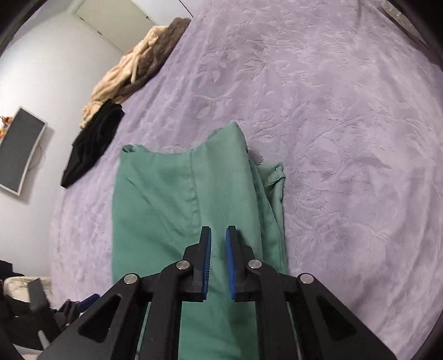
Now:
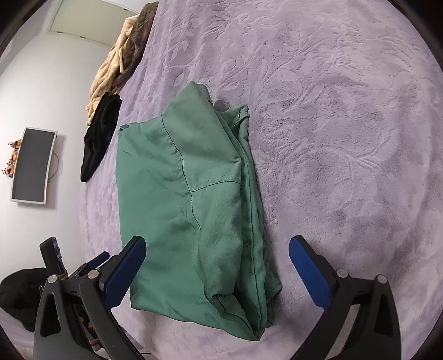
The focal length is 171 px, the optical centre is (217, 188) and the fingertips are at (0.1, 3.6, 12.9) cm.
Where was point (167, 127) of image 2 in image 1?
[194, 169]
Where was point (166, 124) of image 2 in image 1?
[194, 165]
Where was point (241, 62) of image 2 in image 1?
[279, 115]
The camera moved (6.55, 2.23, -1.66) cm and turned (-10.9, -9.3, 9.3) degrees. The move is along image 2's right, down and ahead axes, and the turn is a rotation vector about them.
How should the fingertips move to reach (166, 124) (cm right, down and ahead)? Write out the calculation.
Match in image 1: (194, 165)
Lens distortion: too large to triangulate
Depth by eye ≈ 19.9 cm
Right of the camera ≈ -6.5 cm
Down from the camera ≈ -8.2 cm
Offset = (right, down, depth) − fingertips = (-6.5, -8.2, 19.9) − (0.1, 3.6, 12.9) = (-6.6, -11.8, 7.0) cm
Between the fingers? no
